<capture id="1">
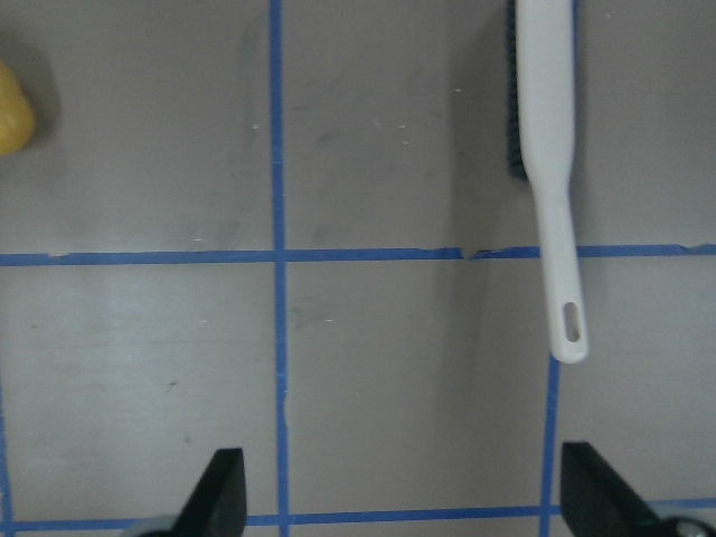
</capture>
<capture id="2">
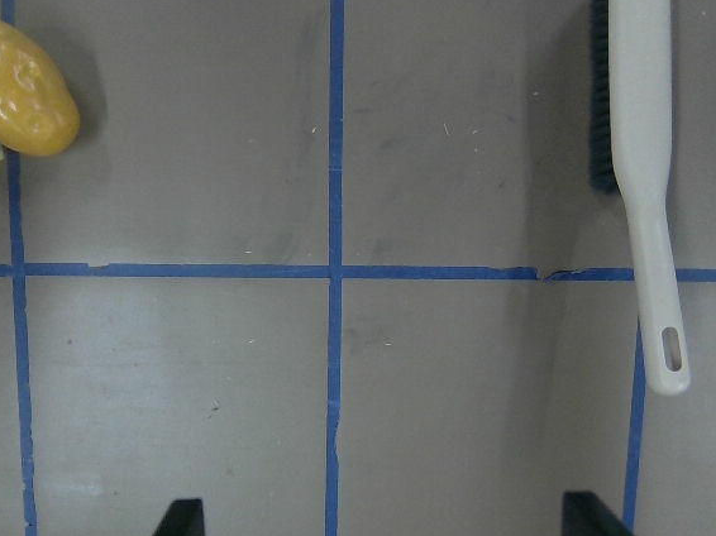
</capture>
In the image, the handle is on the right.
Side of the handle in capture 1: right.
